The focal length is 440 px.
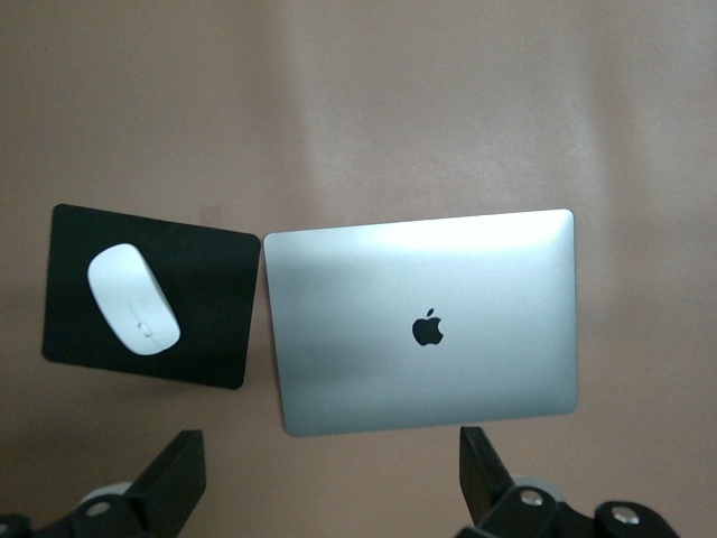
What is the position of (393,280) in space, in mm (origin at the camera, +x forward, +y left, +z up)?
(430, -31, -7)

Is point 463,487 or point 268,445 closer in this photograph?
point 463,487

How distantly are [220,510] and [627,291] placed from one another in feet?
1.594

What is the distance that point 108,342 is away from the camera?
0.437 metres

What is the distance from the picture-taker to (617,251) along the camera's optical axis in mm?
434

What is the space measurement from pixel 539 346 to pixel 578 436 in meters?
0.112

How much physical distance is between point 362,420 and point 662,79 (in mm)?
446

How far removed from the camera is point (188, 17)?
15.80 inches

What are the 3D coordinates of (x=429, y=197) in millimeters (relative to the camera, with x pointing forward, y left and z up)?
(426, -66, 74)

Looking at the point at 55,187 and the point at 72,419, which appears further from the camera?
the point at 72,419

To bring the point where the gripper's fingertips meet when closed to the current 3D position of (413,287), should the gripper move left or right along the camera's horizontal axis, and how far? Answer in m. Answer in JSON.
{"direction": "right", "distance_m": 0.062}

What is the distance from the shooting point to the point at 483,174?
1.389ft

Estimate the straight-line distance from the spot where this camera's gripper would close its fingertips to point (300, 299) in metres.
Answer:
0.274

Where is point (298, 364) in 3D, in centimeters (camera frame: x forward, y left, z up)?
(44.0, 6.4, -9.2)

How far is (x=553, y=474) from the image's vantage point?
463 millimetres

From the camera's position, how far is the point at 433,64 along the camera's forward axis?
1.343 feet

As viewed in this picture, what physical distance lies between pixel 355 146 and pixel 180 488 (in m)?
0.348

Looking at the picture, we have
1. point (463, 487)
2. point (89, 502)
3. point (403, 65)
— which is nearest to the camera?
point (89, 502)

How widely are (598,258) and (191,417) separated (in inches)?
17.66

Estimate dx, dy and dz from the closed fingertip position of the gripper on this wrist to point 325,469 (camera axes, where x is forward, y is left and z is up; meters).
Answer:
(0.295, 0.028, -0.145)

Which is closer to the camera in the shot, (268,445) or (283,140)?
(283,140)

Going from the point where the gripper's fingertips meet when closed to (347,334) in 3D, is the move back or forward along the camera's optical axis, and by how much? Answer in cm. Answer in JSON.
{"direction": "forward", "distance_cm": 27.2}

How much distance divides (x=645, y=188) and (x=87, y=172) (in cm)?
54.7

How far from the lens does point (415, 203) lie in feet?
1.398

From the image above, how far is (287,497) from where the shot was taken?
463 mm

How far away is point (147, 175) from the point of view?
1.374 feet

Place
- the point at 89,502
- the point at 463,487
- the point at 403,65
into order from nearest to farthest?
the point at 89,502
the point at 463,487
the point at 403,65
